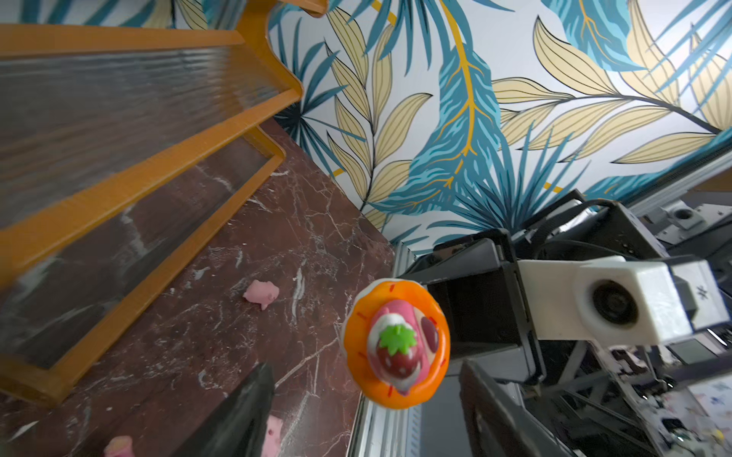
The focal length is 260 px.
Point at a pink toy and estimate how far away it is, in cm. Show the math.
Position in the image: (263, 292)
Edge pixels: (249, 285), (273, 300)
Size in the image = √((273 − 249)² + (300 − 285)²) = 28 px
Actual size ≈ 4.0 cm
Depth = focal length × actual size / size in the image = 260 × 4.0 / 28 = 37.1 cm
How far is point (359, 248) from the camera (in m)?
0.659
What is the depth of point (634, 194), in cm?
63.1
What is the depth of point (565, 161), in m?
0.633
